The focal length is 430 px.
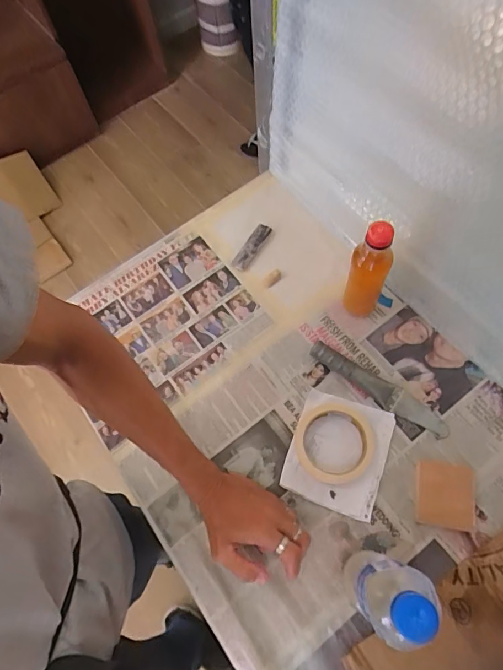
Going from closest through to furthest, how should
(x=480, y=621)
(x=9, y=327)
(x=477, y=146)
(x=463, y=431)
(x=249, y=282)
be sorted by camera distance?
(x=9, y=327)
(x=477, y=146)
(x=480, y=621)
(x=463, y=431)
(x=249, y=282)

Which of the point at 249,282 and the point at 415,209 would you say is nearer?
the point at 415,209

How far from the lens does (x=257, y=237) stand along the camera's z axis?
0.694 meters

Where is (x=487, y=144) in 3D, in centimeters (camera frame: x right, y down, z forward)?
(23.1, -18.8, 42.0)

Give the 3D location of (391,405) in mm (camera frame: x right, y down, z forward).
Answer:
(188, 94, 573)

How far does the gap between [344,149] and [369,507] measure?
46.6 centimetres

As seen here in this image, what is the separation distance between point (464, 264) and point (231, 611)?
0.491 metres

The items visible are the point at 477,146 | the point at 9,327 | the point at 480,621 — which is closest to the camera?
the point at 9,327

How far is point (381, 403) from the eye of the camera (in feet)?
1.891

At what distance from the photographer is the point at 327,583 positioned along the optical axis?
1.633ft

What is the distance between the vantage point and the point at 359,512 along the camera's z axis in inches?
20.45

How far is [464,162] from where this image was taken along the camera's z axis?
44.7cm

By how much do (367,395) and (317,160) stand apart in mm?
344

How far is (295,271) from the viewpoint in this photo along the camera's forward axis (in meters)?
0.685

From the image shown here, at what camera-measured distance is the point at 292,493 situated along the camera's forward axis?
0.538 meters

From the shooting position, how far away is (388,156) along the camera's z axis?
0.519 m

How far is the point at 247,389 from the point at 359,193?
31.3 centimetres

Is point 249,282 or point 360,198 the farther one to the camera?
point 249,282

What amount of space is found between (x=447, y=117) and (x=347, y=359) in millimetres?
312

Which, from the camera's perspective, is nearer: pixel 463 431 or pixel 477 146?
pixel 477 146

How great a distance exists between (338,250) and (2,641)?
60.5 centimetres

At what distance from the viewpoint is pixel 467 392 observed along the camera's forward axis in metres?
0.580

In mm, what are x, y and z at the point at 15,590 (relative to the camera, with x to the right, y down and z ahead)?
(-146, 159, 265)
